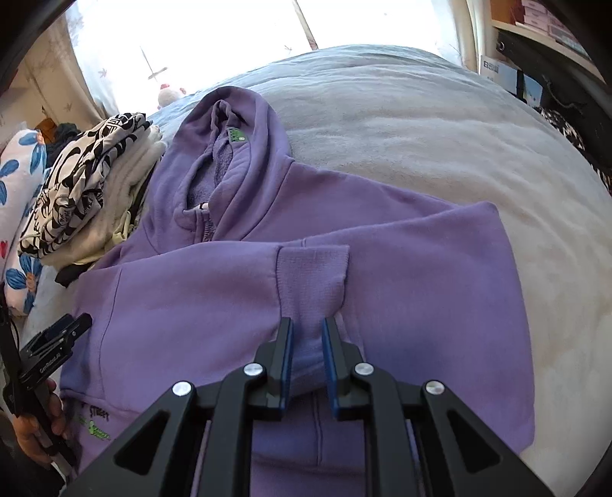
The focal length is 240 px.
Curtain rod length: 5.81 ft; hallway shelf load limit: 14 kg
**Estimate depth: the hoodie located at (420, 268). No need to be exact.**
6 in

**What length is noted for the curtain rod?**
5.81 ft

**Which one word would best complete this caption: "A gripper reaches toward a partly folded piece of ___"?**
Clothing

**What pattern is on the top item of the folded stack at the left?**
It has a bold black and off-white pattern of curving shapes.

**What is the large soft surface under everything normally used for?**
It is normally used for sleeping or resting on.

